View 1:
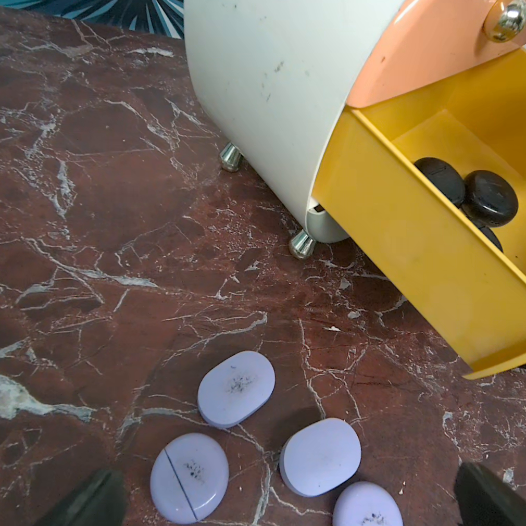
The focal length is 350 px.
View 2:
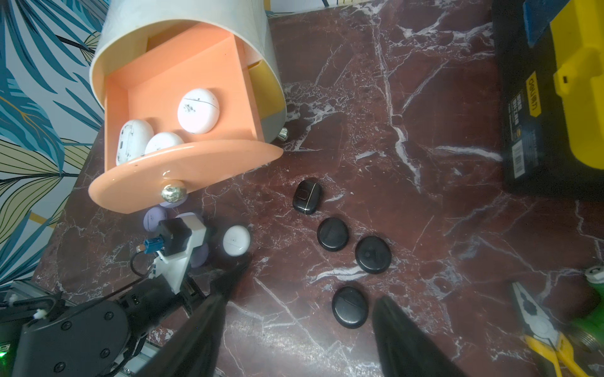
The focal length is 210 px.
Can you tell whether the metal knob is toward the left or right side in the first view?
right

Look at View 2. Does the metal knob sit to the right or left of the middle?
left

